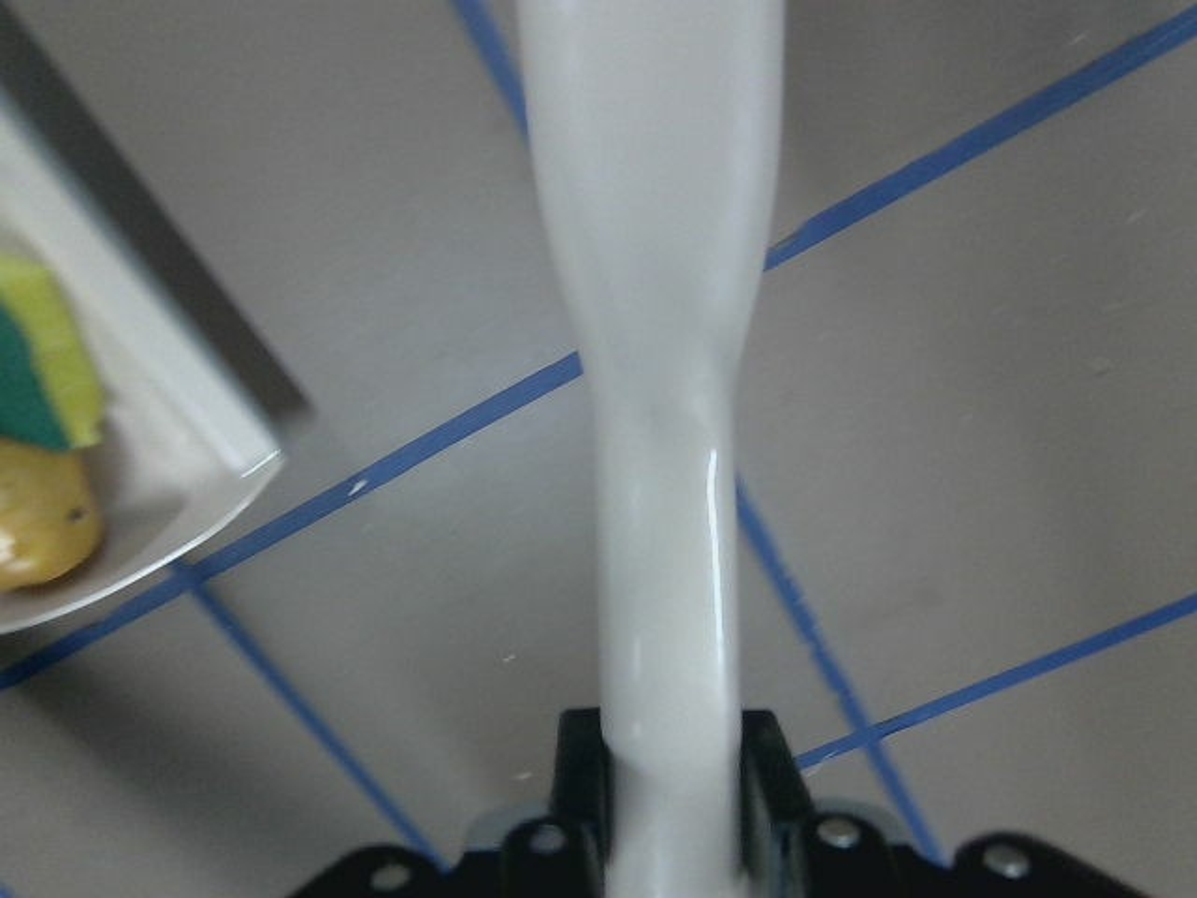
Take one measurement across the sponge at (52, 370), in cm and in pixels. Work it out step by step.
True size ≈ 6.8 cm
Opposite edges: (52, 277), (52, 449)
Size in pixels = 449 - 277 = 172 px
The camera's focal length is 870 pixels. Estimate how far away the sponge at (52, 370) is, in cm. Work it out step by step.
Distance from the camera = focal length × true size / size in pixels = 870 × 6.8 / 172 = 34.4 cm
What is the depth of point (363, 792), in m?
0.459
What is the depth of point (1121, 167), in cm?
31.8
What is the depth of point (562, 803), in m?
0.125
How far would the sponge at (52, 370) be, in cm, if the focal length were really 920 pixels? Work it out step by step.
Distance from the camera = focal length × true size / size in pixels = 920 × 6.8 / 172 = 36.4 cm
